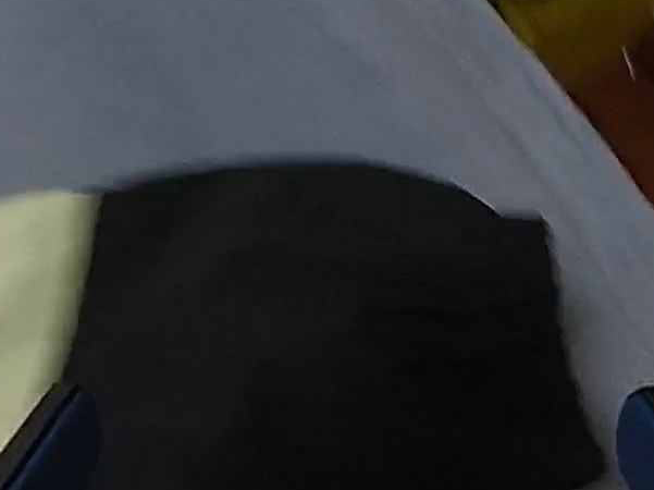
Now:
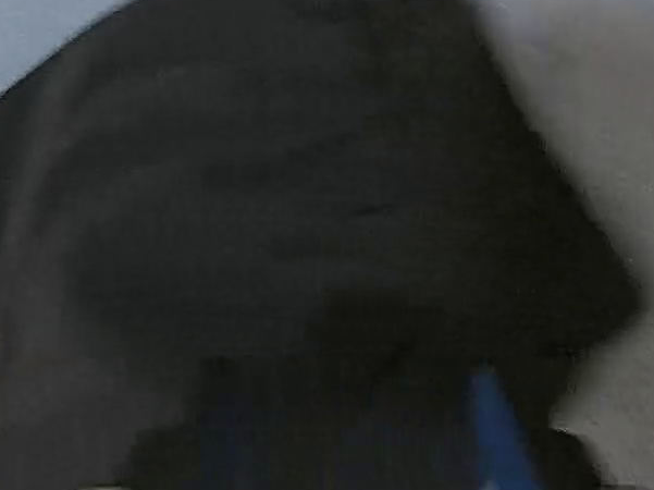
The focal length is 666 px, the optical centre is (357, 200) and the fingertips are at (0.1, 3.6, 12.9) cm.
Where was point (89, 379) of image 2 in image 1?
[188, 430]
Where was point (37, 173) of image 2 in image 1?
[211, 252]
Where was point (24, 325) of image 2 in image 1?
[135, 363]
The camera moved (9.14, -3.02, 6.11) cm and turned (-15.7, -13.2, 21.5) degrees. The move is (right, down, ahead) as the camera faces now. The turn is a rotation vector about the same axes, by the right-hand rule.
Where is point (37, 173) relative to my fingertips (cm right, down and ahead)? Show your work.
Same point in image 1: (211, 252)
Lens distortion: too large to triangulate
Depth: about 17.8 cm
Right of the camera: about -9.3 cm
Down from the camera: about -0.8 cm
From the fingertips = (right, down, depth) - fingertips = (-9.3, -0.8, 17.8) - (0.1, 3.6, 12.9) = (-9.4, -4.4, 4.9) cm
Between the fingers? no
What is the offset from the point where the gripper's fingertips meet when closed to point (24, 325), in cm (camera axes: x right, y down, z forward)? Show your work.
Same point in image 1: (135, 363)
Lens distortion: too large to triangulate
Depth: about 18.0 cm
Right of the camera: about -10.0 cm
Down from the camera: about 3.8 cm
From the fingertips = (right, down, depth) - fingertips = (-10.0, 3.8, 18.0) - (0.1, 3.6, 12.9) = (-10.1, 0.2, 5.1) cm
Between the fingers? no
